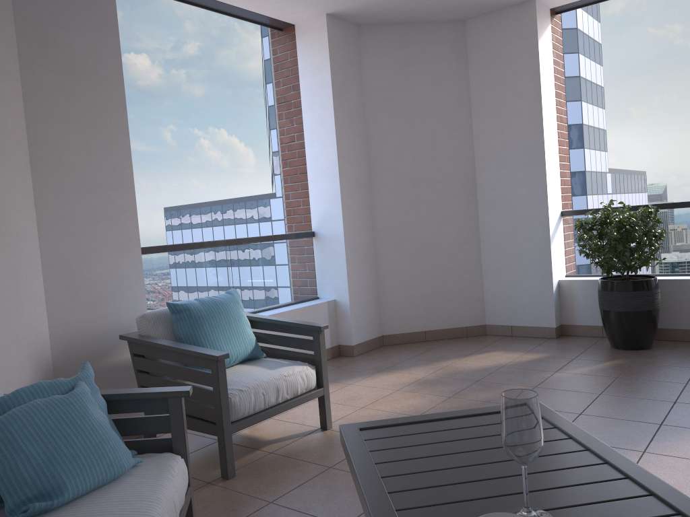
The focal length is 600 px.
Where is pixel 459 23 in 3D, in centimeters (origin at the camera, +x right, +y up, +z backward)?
(104, 214, -543)

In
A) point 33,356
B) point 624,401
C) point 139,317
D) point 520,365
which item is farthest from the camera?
point 520,365

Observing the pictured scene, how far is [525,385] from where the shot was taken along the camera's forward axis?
154 inches

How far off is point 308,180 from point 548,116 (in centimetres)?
215

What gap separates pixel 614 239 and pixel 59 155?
379 centimetres

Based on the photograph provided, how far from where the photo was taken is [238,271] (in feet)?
15.1

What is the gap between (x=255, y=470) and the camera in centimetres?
288

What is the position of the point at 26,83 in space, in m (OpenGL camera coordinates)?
(-1.62, 0.89, -3.04)

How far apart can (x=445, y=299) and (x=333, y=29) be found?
102 inches

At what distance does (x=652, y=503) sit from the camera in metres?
1.34

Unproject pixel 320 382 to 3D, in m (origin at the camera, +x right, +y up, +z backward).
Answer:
(-0.14, -0.69, -3.35)

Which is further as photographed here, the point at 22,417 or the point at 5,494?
the point at 22,417

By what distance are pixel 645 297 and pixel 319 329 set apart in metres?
2.67

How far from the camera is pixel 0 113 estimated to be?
2.75 metres

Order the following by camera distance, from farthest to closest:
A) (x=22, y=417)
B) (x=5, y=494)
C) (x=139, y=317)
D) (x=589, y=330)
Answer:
(x=589, y=330) > (x=139, y=317) > (x=22, y=417) > (x=5, y=494)

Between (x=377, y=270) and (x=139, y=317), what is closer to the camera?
(x=139, y=317)

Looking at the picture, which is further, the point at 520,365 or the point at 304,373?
the point at 520,365

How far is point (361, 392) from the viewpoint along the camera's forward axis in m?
4.06

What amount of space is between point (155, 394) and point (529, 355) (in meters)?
3.33

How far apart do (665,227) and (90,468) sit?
4.70 m

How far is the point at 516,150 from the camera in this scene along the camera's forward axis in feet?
17.3

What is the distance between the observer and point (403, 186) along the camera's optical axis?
544 cm

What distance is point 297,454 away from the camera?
9.95 ft
